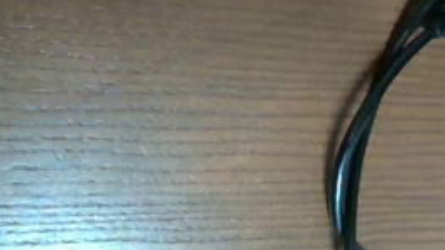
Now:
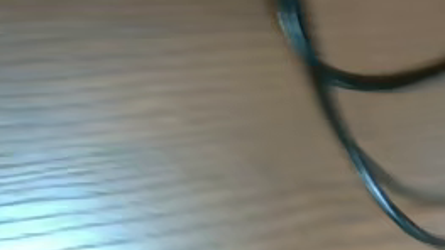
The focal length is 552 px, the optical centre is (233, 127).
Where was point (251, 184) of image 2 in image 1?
[321, 247]
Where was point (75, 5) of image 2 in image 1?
[186, 62]
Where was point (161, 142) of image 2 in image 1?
[244, 197]
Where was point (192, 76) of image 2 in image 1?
[281, 138]
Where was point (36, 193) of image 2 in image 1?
[124, 231]
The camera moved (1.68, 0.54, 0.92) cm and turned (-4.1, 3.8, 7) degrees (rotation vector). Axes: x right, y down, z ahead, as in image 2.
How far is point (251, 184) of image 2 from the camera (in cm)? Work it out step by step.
In image 1: (321, 247)
Lens distortion: small
Corrected for the turn = (321, 247) rotated by (4.1, -3.8, -7) degrees = (294, 196)
Shift in x = 294 − 251 = 43 px
Pixels from centre = 294 − 233 = 61 px
Depth = (focal length × move right − pixels from centre × move ahead) / shift = (552 × 1.68 − 61 × 0.92) / 43 = (927.36 − 56.12) / 43 = 871.24 / 43 = 20.3 cm
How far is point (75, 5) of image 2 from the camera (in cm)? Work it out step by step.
In image 1: (186, 62)
Lens distortion: small
Corrected for the turn = (186, 62) rotated by (4.1, -3.8, -7) degrees = (138, 30)
Shift in x = 138 − 75 = 63 px
Pixels from centre = 138 − 233 = -95 px
Depth = (focal length × move right − pixels from centre × move ahead) / shift = (552 × 1.68 − (-95) × 0.92) / 63 = (927.36 − (-87.4)) / 63 = 1014.76 / 63 = 16.1 cm
